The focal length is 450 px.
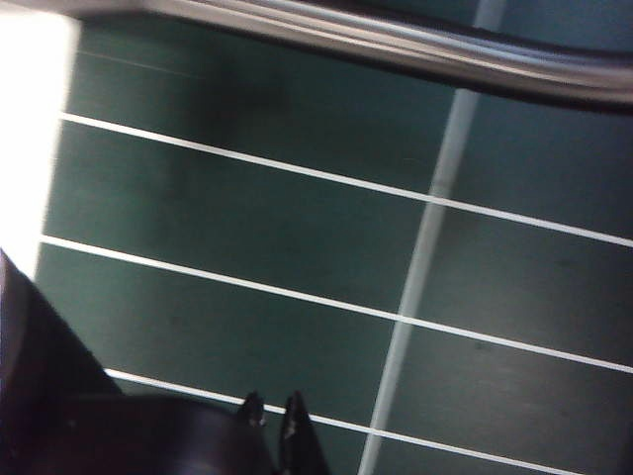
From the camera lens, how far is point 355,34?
181mm

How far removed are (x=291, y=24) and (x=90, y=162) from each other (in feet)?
0.535

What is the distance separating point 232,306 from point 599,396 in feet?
0.791

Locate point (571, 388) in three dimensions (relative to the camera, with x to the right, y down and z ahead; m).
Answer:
(0.159, 0.097, 0.288)

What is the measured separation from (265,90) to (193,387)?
189 mm

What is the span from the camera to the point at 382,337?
281 millimetres

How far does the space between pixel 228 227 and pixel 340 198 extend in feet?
0.231

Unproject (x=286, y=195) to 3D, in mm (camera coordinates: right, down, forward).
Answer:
(-22, -25, 272)

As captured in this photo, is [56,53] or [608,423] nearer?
[56,53]

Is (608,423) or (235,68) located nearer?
(235,68)

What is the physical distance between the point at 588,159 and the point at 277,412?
0.804ft

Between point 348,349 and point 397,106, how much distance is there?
0.151 meters

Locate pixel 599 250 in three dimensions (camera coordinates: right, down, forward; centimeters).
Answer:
(17.0, 0.9, 27.6)

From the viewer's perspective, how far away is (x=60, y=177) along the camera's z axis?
276mm

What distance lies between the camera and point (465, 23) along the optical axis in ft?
0.864

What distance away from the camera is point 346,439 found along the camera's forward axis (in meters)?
0.289

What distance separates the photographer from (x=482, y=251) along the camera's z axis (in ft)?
0.905

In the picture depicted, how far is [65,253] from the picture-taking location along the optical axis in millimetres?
280

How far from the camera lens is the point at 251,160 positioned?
27.1 cm

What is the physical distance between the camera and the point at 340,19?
0.180 meters
